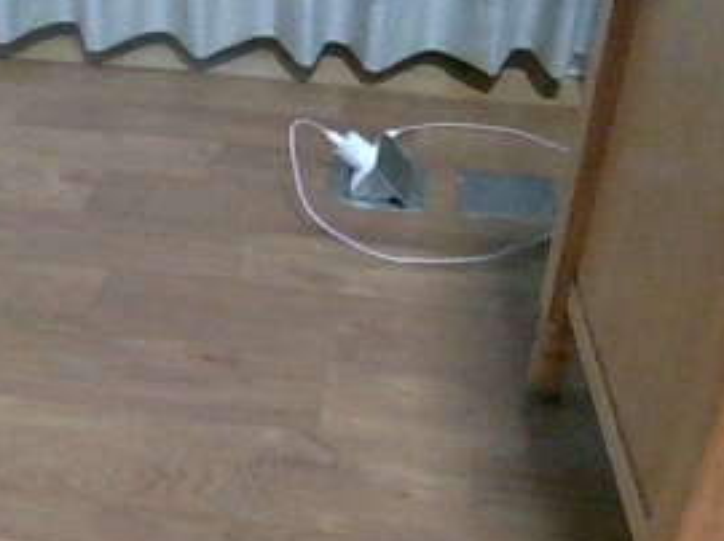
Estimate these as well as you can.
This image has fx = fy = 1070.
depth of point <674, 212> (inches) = 25
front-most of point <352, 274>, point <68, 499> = point <68, 499>
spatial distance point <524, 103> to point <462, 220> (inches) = 16
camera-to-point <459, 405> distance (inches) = 39
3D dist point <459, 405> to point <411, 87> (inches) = 30
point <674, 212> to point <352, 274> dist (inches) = 22
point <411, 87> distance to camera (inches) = 64
